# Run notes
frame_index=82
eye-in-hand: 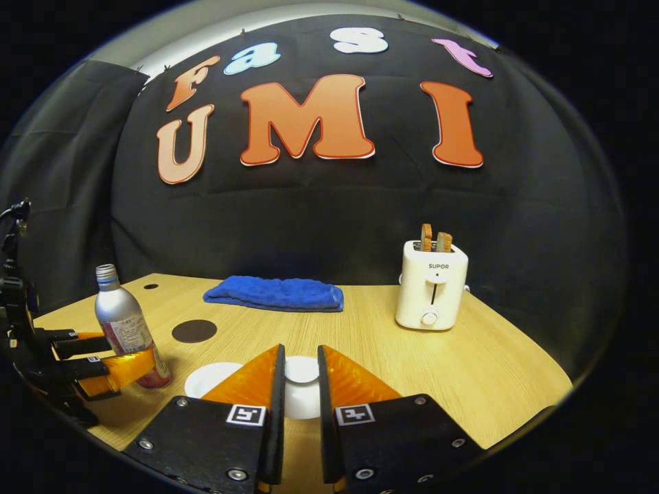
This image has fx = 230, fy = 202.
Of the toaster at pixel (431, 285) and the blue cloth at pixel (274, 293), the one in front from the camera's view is the toaster.
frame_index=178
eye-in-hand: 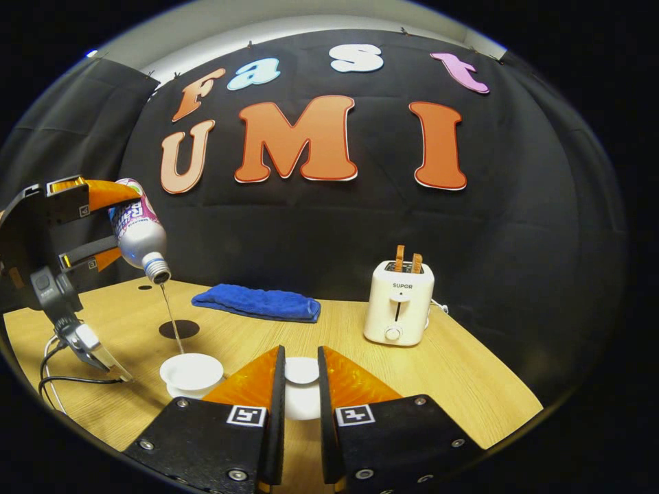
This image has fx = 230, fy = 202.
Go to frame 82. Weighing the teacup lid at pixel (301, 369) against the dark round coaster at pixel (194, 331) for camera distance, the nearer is the teacup lid.
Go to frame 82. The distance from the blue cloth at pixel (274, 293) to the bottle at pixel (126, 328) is 38 cm.
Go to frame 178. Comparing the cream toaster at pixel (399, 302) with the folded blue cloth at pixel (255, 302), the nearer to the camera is the cream toaster.
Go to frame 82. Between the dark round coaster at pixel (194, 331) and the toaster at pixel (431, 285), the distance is 45 cm.
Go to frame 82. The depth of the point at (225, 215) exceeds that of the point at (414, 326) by 24 cm.
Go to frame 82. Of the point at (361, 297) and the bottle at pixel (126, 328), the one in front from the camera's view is the bottle at pixel (126, 328).
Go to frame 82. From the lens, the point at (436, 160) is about 46 cm away.
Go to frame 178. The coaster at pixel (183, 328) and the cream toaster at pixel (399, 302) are 46 cm apart.
